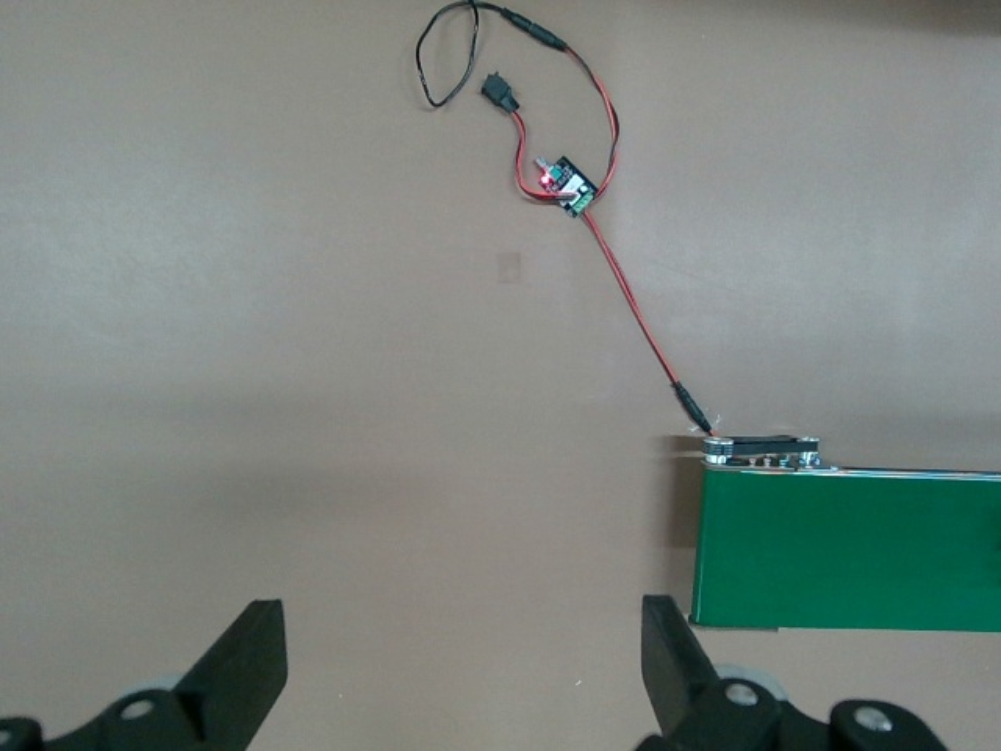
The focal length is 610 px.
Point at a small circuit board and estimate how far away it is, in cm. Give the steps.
Position in the image: (560, 179)
Opposite edges: (539, 158), (587, 205)
Span in pixels = √((587 - 539)² + (205 - 158)²) = 67 px
True span ≈ 6.4 cm
Distance = focal length · true span / span in pixels = 610 · 6.4 / 67 = 58.3 cm
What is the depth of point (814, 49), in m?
0.574
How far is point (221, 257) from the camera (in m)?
0.577
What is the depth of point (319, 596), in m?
0.618
